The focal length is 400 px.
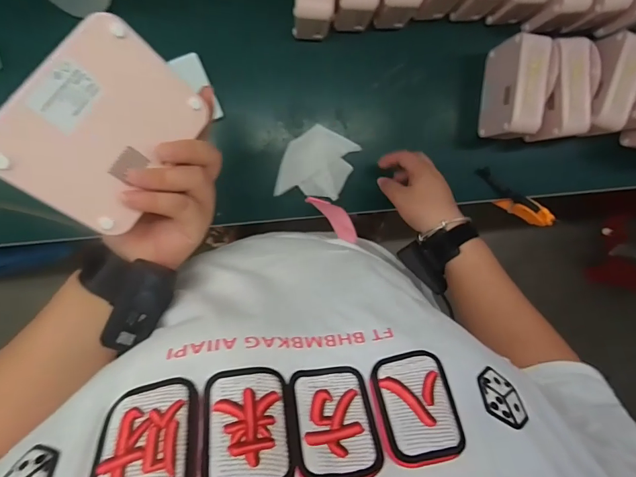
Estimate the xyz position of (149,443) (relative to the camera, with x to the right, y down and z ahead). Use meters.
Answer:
(-0.070, 0.085, 0.171)

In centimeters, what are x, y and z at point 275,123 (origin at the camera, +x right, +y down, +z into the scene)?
(-6.1, -16.9, 59.3)

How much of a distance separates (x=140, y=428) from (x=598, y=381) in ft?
1.241

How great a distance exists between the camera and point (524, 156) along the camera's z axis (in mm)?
696

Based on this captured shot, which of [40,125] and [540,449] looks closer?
[540,449]

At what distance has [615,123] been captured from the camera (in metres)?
0.514

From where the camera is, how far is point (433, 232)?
444 millimetres

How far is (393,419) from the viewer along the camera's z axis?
192 millimetres

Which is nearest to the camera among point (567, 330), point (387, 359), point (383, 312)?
point (387, 359)

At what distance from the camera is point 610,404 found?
1.087 feet

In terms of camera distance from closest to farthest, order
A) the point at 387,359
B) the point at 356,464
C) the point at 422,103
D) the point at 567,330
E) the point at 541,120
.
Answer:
the point at 356,464 → the point at 387,359 → the point at 541,120 → the point at 422,103 → the point at 567,330

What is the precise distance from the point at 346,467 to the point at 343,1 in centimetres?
49.5

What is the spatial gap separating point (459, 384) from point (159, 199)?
0.777ft

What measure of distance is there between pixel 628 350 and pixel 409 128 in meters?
1.358

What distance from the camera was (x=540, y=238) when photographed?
1.445 meters

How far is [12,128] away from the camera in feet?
0.821

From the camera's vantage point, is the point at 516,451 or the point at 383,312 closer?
the point at 516,451

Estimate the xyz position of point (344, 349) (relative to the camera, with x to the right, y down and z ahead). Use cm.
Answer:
(1.5, 6.2, 22.3)

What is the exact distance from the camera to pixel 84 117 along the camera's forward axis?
10.85 inches

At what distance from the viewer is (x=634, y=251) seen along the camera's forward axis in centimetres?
116.1

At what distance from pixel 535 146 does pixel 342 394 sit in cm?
64.8

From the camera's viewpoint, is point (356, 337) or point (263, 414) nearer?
point (263, 414)

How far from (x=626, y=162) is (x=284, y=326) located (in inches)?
28.28
